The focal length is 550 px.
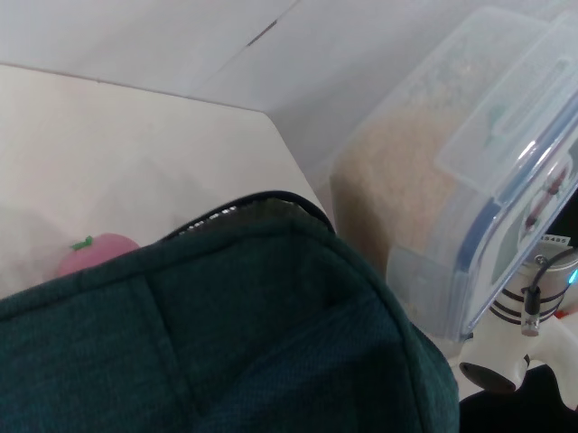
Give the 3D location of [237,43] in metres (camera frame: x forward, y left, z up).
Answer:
(0.607, 0.050, 0.193)

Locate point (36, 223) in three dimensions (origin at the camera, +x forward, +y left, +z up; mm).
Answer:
(388, 173, -3)

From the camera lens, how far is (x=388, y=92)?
106.9cm

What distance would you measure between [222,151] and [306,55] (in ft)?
0.569

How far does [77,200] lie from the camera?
1.420ft

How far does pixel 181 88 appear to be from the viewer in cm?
64.4

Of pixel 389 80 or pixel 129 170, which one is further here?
pixel 389 80

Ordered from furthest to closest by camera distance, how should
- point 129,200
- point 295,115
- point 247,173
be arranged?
1. point 295,115
2. point 247,173
3. point 129,200

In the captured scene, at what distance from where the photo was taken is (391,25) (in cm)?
76.7

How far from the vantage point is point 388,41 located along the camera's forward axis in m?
0.817

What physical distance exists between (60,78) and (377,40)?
46.5 cm

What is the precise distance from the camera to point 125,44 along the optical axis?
50.7 cm

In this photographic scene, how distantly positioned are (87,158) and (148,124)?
121mm

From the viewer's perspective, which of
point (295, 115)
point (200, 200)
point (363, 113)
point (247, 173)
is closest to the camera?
point (200, 200)

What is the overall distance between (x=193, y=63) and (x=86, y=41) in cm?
14.8

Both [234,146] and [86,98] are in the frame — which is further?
[234,146]

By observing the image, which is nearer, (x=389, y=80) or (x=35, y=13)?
(x=35, y=13)

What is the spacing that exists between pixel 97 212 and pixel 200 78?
10.27 inches

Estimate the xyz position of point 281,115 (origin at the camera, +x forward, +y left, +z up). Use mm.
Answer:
(897, 4, 171)

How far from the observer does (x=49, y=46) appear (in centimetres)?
45.6

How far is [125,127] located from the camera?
1.772 ft

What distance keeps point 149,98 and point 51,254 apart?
10.66 inches

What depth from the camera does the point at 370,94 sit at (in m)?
1.020
